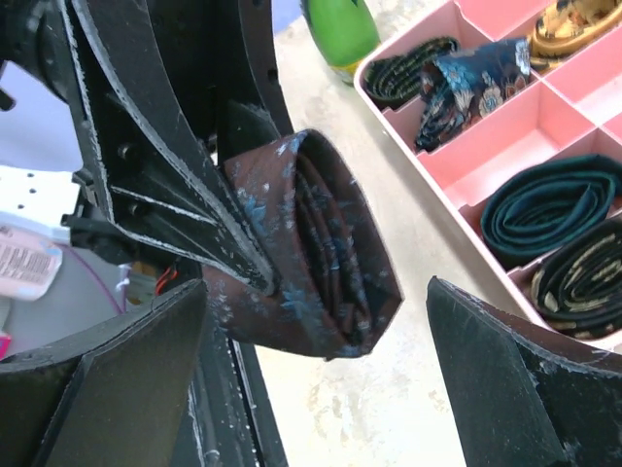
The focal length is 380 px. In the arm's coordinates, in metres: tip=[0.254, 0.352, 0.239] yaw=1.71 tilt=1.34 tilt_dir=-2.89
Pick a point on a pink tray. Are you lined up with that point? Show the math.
Pink tray: pixel (567, 116)
Going straight down, the gripper lands at: (315, 285)
Offset right in the image ≈ 0.138 m
Offset up in the image ≈ 0.164 m
Image right, in the arm's axes = (cos(yaw), sin(yaw)) = (cos(1.71), sin(1.71)) = (-0.139, 0.990)
Image up, in the arm's axes = (-sin(yaw), cos(yaw)) = (-0.990, -0.139)
Move = offset right · image right + offset up · image up = 0.138 · (-0.139, 0.990) + 0.164 · (-0.990, -0.139) = (-0.182, 0.114) m
Target = tip + move = (0.254, 0.352) + (-0.182, 0.114) = (0.072, 0.466) m
Distance to move = √((-0.182)² + 0.114²) = 0.215 m
Lined up (within 0.02 m)? 0.215 ≥ 0.02, so no
